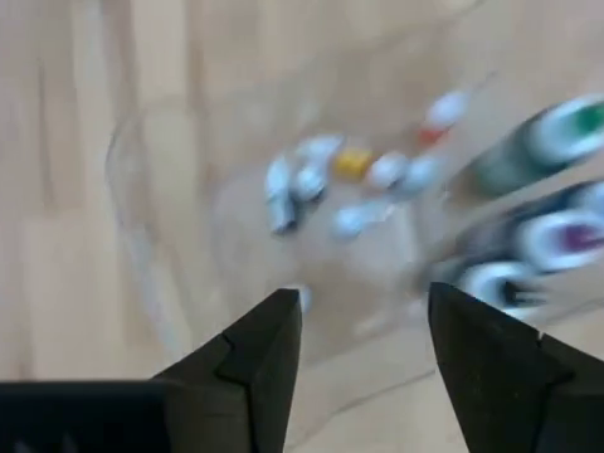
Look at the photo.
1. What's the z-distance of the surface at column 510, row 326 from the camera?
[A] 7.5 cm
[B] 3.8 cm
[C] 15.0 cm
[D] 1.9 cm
A
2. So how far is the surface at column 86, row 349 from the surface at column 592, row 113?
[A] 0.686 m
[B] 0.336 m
B
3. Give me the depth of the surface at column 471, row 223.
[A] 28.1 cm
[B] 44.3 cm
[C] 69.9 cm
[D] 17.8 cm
A
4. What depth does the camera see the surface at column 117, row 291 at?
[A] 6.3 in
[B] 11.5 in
B
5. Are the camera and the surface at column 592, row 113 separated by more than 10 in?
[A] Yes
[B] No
B
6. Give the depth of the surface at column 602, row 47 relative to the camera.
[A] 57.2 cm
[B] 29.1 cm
B
